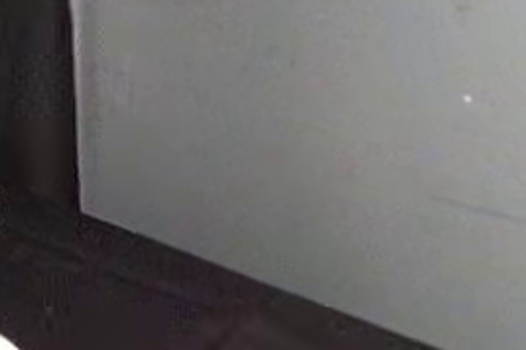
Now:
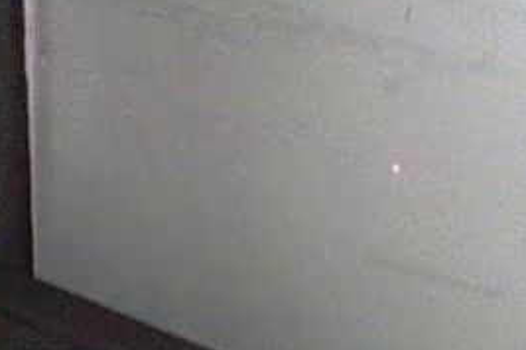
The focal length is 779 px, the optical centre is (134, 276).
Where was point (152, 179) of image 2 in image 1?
[202, 119]
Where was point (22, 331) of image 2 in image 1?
[63, 263]
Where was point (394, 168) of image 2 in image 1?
[466, 98]
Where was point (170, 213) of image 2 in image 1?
[221, 154]
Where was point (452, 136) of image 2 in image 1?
out of view
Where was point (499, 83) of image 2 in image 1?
out of view
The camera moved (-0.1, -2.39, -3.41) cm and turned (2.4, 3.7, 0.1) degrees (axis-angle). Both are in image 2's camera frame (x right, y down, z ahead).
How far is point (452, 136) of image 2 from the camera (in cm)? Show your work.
In image 1: out of view, so can't triangulate
Depth ≈ 63.8 cm
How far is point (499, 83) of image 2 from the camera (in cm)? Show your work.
In image 1: out of view, so can't triangulate
Depth ≈ 60.3 cm
